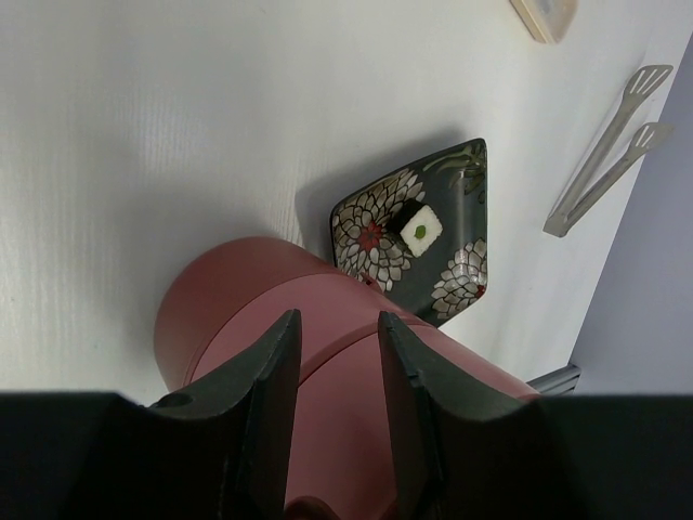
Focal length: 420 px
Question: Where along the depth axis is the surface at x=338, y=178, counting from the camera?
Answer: Somewhere near 13.8 in.

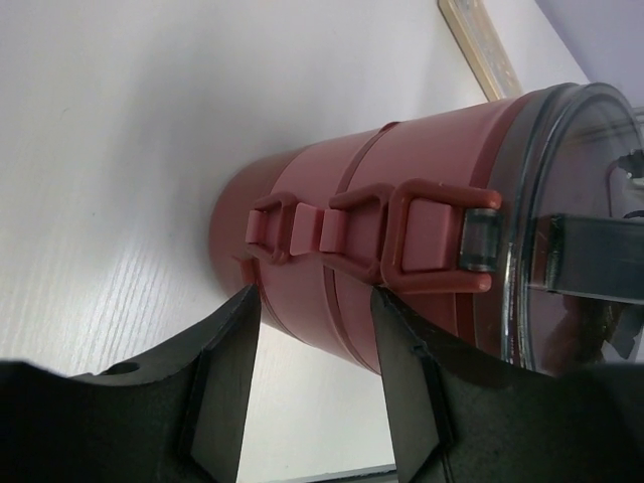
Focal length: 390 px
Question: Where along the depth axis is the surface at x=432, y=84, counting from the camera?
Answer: Somewhere near 18.5 in.

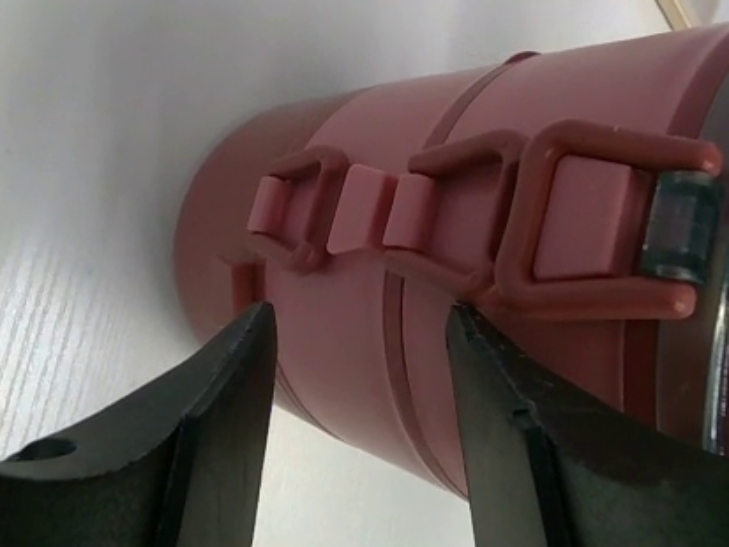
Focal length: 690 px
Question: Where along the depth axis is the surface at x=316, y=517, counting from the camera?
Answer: Somewhere near 14.7 in.

